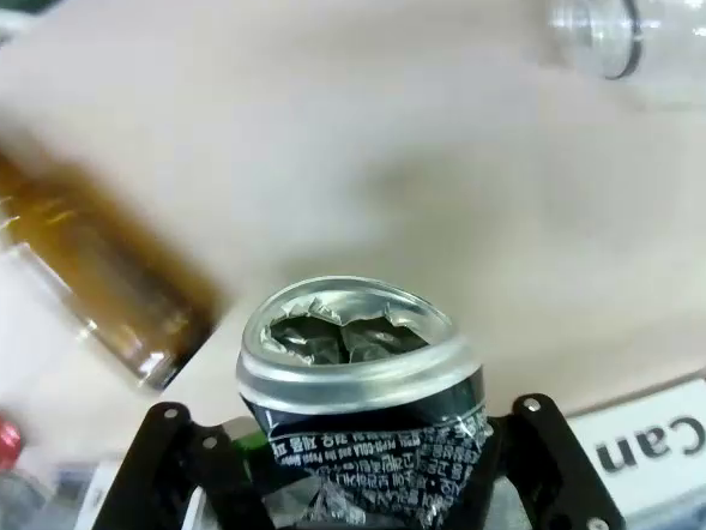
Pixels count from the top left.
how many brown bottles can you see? just one
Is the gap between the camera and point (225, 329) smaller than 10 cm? no
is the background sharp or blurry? pretty blurry
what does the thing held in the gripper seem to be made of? it looks like thin, crumpled metal.
